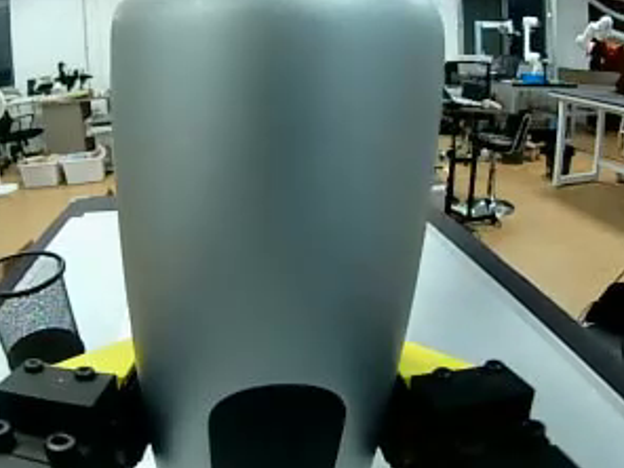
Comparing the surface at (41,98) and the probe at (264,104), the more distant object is the surface at (41,98).
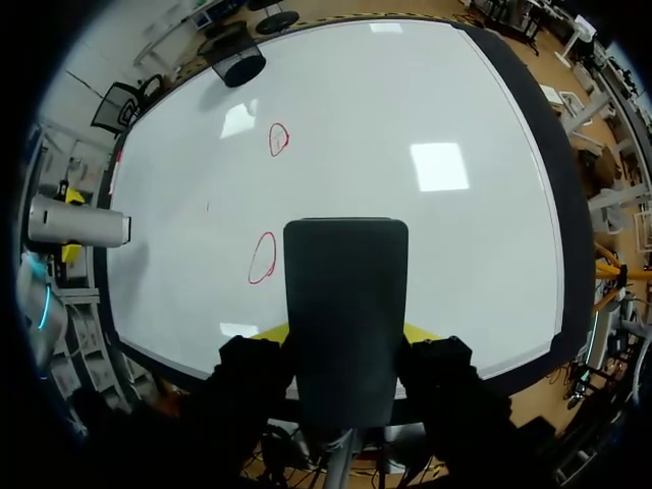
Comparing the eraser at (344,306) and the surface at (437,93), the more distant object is the surface at (437,93).
